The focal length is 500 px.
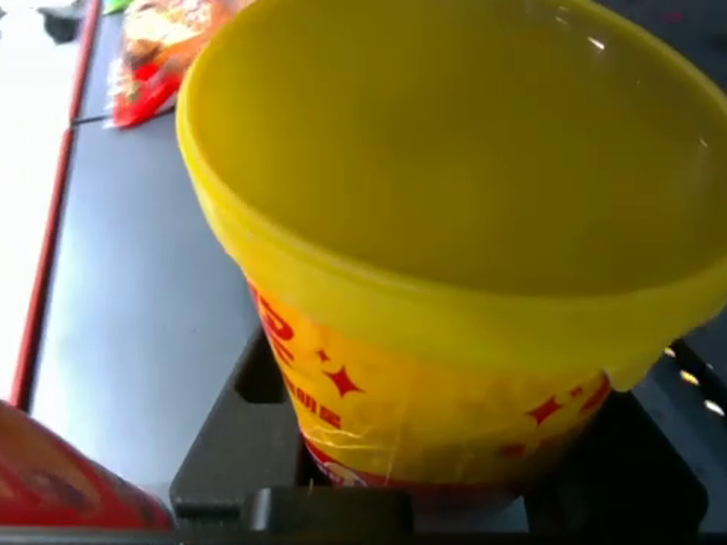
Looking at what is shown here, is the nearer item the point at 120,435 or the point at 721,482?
the point at 721,482

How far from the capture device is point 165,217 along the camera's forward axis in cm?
36.3

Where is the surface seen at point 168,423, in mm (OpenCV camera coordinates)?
(-104, 81, 264)

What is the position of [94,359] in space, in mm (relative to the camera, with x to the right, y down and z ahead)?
(-157, 51, 289)

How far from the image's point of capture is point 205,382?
0.278 m

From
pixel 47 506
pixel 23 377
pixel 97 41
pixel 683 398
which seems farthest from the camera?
pixel 97 41

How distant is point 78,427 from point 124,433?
0.027 m

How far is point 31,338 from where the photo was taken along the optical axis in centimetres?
29.9

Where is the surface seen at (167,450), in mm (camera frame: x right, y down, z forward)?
(-101, 92, 254)

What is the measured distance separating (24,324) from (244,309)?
135mm

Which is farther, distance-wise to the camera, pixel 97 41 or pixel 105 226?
pixel 97 41

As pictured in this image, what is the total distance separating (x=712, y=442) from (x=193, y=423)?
23.9 cm

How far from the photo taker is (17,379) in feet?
0.929

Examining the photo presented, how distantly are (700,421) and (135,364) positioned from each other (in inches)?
11.14

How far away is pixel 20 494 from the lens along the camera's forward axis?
143mm

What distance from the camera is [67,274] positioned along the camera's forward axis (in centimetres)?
32.9

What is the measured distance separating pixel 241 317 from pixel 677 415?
0.759ft

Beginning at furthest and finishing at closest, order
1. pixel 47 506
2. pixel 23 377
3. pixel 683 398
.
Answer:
1. pixel 23 377
2. pixel 683 398
3. pixel 47 506

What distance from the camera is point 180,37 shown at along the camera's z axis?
0.441m

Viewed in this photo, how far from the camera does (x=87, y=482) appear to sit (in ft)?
0.577

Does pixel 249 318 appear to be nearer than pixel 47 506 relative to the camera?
No

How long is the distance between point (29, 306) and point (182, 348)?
109mm

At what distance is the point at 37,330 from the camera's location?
0.302m
